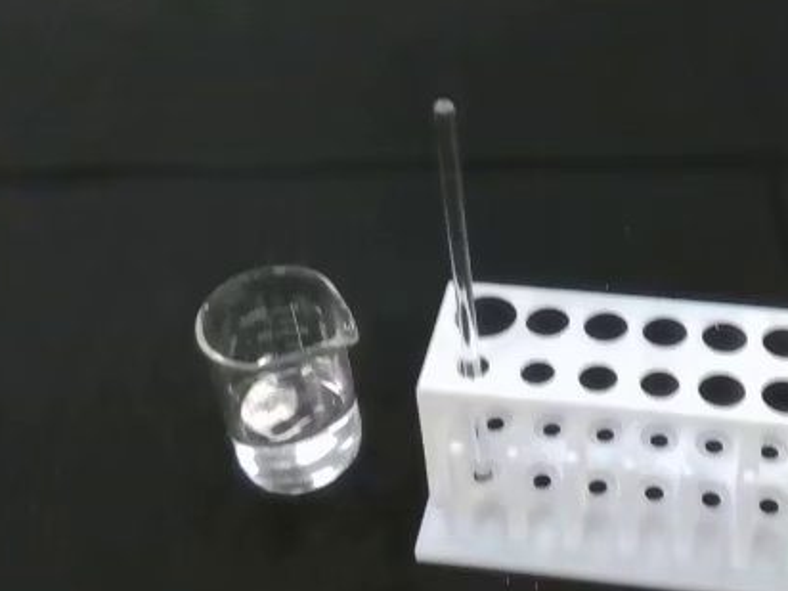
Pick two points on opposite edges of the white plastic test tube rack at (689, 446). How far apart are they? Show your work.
True size ≈ 13.4 cm
Edge pixels: (652, 585), (684, 300)
Size in pixels = √((684 − 652)² + (585 − 300)²) = 287 px
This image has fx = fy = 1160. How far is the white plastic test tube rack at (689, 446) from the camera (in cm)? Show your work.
Distance from the camera = focal length × true size ÷ size in pixels = 1160 × 13.4 ÷ 287 = 54.2 cm
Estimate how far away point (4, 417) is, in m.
0.64
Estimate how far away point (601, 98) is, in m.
0.86
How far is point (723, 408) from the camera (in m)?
0.52
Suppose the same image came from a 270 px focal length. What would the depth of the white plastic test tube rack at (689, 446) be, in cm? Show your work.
Distance from the camera = focal length × true size ÷ size in pixels = 270 × 13.4 ÷ 287 = 12.6 cm
